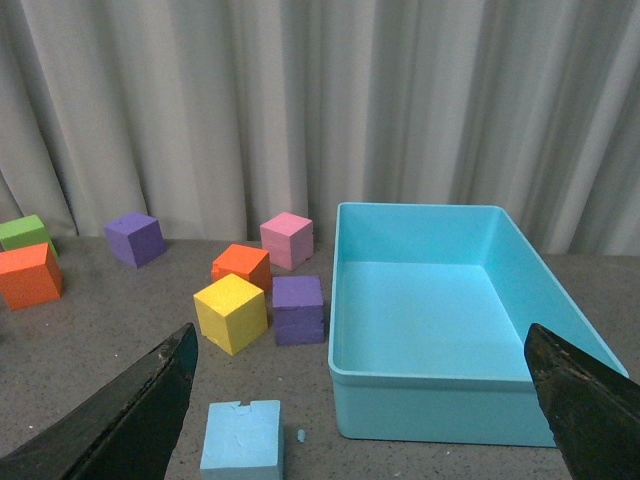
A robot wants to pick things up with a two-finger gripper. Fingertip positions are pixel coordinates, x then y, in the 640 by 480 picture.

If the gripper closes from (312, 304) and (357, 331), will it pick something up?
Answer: Yes

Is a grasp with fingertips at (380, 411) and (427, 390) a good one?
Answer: No

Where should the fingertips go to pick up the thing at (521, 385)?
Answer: [[312, 362], [349, 358]]

